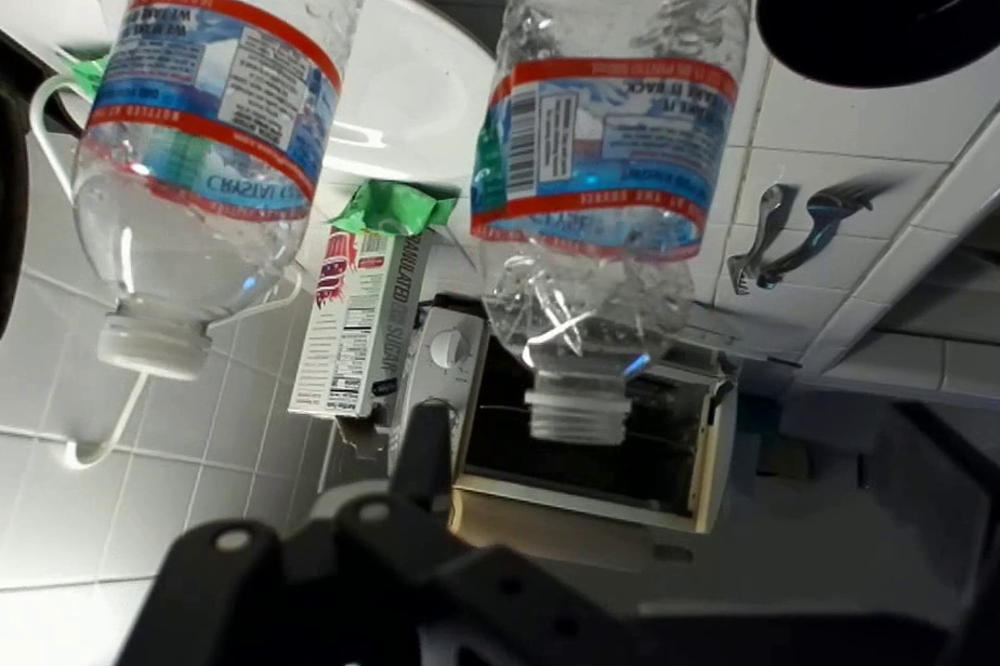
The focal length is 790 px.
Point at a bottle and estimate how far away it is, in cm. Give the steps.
Pixel: (625, 24)
Edges: (478, 156), (710, 199)
Span in the image = sqrt((710 - 478)^2 + (199 - 156)^2) = 236 px
Real span: about 6.4 cm
Depth = focal length * real span / span in the image = 790 * 6.4 / 236 = 21.4 cm
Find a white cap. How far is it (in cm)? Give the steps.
Pixel: (158, 348)
Edges: (148, 373), (158, 321)
Span in the image = sqrt((158 - 148)^2 + (373 - 321)^2) = 53 px
Real span: about 1.4 cm
Depth = focal length * real span / span in the image = 790 * 1.4 / 53 = 20.9 cm
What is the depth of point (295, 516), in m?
1.019
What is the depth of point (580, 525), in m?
0.922
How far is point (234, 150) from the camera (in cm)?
21.3
